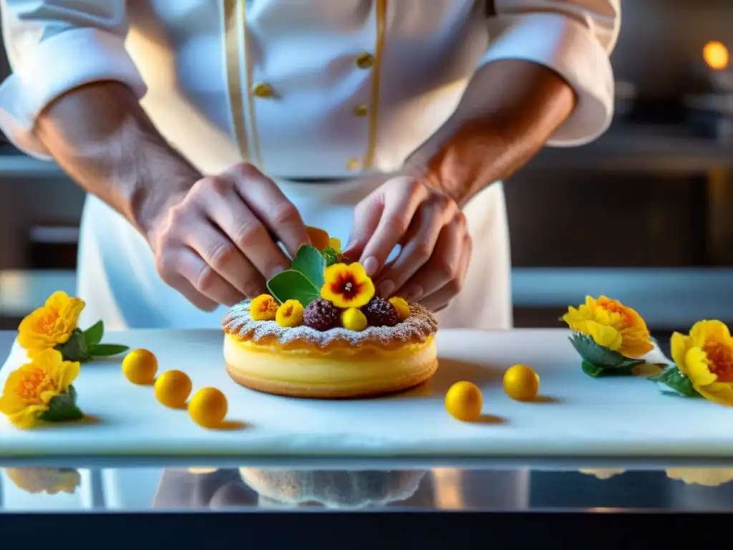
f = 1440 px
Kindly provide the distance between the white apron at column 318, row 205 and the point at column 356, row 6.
Just about 6.8 inches.
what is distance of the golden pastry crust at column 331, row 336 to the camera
Depth: 36.7 inches.
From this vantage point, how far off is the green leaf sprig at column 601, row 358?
It's about 38.5 inches away.
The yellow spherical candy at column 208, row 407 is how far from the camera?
Around 34.0 inches.
